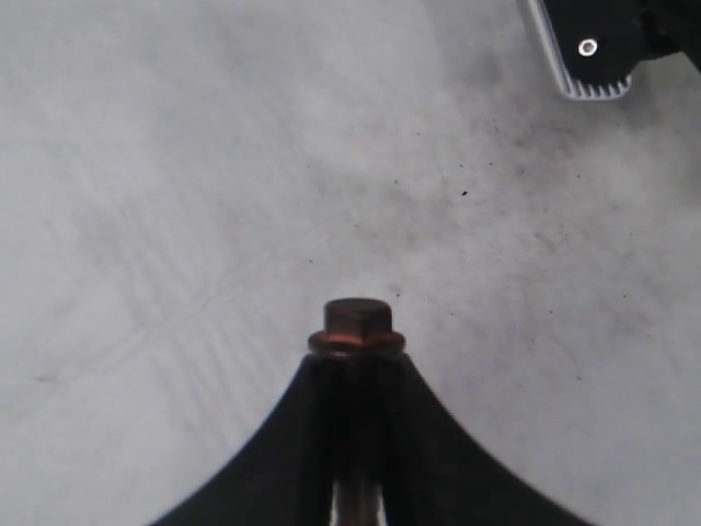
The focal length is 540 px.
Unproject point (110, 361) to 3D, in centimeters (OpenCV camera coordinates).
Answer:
(-11.2, 5.6, 25.3)

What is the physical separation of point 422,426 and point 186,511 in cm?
3.7

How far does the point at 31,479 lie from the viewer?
243 mm

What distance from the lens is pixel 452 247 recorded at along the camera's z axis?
0.906ft

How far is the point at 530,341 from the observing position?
10.69 inches

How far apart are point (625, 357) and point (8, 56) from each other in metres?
0.344

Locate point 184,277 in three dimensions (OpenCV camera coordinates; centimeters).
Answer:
(-8.1, 1.8, 26.3)

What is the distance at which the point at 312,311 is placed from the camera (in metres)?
0.265

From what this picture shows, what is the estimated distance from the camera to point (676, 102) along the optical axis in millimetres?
302

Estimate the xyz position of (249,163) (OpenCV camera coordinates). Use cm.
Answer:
(-5.2, -3.9, 27.5)

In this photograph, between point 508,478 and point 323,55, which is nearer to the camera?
point 508,478

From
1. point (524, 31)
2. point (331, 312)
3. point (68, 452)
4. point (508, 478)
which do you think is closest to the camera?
point (508, 478)

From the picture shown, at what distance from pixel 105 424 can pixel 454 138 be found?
8.64 inches

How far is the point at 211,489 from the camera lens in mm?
69

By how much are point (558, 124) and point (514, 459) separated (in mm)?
174

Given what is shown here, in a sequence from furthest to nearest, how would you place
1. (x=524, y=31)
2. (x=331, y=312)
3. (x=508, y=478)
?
(x=524, y=31) > (x=331, y=312) > (x=508, y=478)

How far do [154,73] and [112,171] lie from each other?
5.5cm

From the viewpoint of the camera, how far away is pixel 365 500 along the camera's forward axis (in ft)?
0.342

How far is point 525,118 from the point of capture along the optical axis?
0.292 m

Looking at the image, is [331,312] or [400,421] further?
[331,312]

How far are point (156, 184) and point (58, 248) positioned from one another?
5.4 centimetres

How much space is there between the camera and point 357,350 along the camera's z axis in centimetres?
10.4

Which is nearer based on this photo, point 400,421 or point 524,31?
point 400,421
